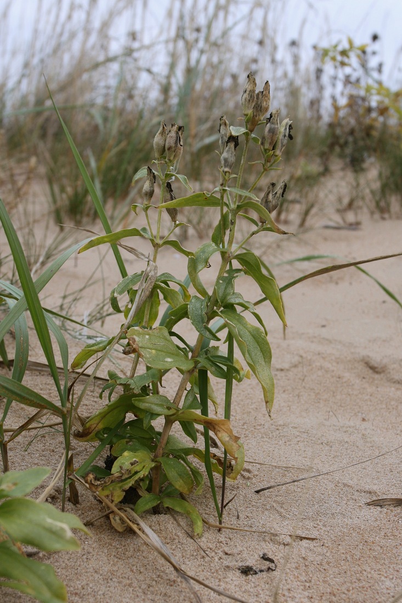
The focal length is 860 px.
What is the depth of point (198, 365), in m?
0.383
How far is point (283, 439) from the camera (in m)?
0.488
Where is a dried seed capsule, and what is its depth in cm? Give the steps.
Pixel: (260, 106)
Opposite edges: (251, 131), (269, 82)
Apparent size = √((269 − 251)² + (131 − 82)²) = 52 px
Real size ≈ 2.3 cm
Distance from the camera = focal length × real size ÷ apparent size = 860 × 2.3 ÷ 52 = 38.0 cm
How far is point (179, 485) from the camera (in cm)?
37.7
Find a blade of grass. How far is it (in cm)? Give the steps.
Pixel: (90, 188)
Opposite edges: (44, 79), (126, 275)
Apparent size = √((126 − 44)² + (275 − 79)²) = 212 px
Real size ≈ 10.9 cm
Distance from the camera = focal length × real size ÷ apparent size = 860 × 10.9 ÷ 212 = 44.2 cm
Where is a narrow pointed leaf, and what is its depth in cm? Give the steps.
Pixel: (253, 351)
Opposite edges: (233, 309), (270, 415)
Apparent size = √((270 − 233)² + (415 − 309)²) = 112 px
Real size ≈ 4.8 cm
Distance from the camera = focal length × real size ÷ apparent size = 860 × 4.8 ÷ 112 = 36.9 cm
